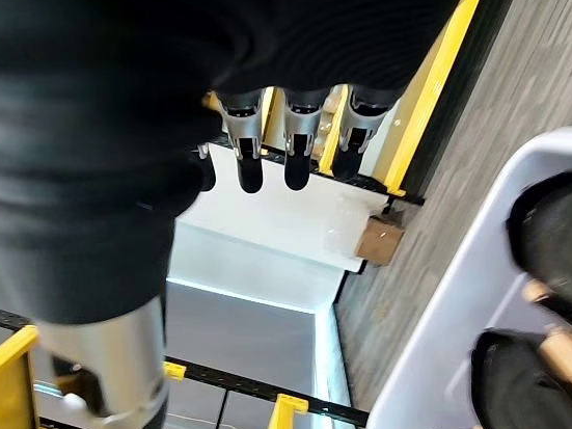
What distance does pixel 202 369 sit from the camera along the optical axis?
3.185ft

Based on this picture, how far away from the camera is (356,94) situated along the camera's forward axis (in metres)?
0.114

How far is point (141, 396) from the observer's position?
0.074 metres

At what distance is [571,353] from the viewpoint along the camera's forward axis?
11.81 inches

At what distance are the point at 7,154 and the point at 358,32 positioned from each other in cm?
6.3

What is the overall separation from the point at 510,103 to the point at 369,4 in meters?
1.294

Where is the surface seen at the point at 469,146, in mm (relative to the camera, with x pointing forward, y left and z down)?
(1261, -691, -250)

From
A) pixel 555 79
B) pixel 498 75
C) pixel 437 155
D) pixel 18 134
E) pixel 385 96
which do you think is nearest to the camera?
pixel 18 134

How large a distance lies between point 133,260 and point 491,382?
0.494 meters

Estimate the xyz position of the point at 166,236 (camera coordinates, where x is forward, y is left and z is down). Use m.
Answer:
(0.064, 0.023, 0.004)

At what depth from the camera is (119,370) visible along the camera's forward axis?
0.069m

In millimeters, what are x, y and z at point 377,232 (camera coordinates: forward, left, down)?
(1693, -474, 94)

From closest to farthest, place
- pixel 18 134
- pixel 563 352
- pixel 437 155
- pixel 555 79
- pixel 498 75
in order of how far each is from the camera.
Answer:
pixel 18 134
pixel 563 352
pixel 555 79
pixel 498 75
pixel 437 155

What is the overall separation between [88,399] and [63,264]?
0.121ft

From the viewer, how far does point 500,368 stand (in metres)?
0.394

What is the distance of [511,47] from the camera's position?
1.155 metres

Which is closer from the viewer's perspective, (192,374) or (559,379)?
(559,379)

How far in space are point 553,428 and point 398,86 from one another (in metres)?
0.404

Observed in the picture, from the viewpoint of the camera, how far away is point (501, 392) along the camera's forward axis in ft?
1.251

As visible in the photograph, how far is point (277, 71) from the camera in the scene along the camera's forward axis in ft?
0.243

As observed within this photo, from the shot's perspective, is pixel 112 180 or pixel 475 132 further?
pixel 475 132

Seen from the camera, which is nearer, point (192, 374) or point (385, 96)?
point (385, 96)

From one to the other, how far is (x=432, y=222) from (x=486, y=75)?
577 millimetres
